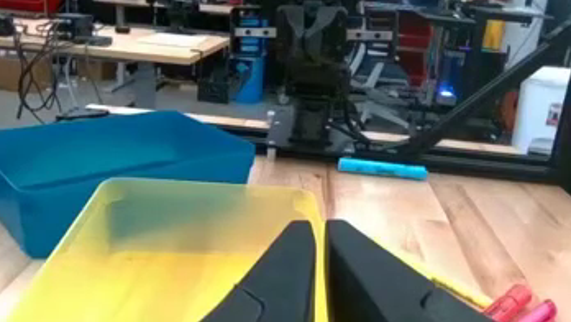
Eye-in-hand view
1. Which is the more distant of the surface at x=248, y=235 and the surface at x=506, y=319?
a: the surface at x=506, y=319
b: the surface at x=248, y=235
b
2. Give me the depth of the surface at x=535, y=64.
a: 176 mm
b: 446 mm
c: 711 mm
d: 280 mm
c
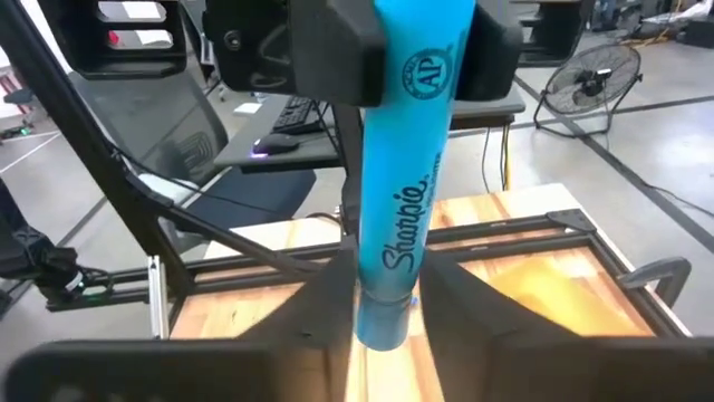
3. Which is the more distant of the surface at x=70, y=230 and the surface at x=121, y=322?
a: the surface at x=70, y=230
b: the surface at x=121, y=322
a
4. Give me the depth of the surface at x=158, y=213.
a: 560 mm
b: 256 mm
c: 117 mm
a
